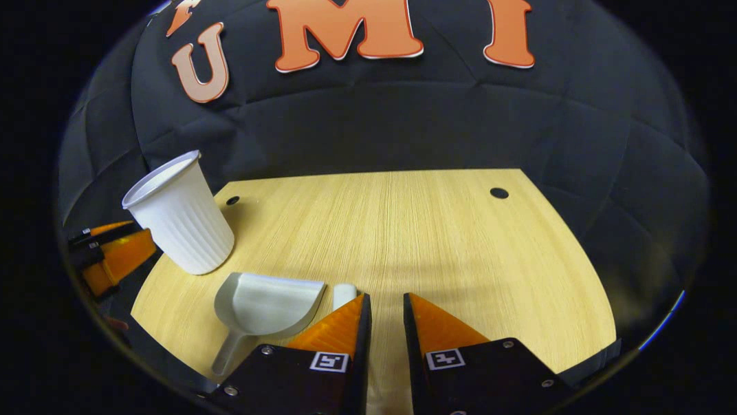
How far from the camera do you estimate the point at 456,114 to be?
19.66 inches

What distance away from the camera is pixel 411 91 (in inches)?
18.58

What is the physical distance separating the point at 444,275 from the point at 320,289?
202 mm

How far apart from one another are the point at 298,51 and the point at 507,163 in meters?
0.709

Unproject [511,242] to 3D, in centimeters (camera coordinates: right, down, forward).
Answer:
(27.2, 8.0, 35.3)

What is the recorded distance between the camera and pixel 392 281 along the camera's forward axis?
334 millimetres

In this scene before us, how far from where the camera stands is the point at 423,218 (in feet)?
1.476

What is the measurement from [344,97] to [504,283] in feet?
1.918

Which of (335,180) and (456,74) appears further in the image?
(335,180)

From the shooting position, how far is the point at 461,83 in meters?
0.435

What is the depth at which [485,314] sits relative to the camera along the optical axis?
0.252 metres

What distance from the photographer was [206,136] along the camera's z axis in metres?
0.616

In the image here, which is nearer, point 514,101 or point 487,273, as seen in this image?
point 487,273

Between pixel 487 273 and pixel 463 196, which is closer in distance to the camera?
pixel 487 273

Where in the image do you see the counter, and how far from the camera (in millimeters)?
(418, 248), 384 millimeters

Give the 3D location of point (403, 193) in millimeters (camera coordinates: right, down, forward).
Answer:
(87, -41, 545)

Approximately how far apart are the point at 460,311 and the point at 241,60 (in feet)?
2.781

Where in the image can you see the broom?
[344,294]

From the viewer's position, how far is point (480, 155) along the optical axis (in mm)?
575
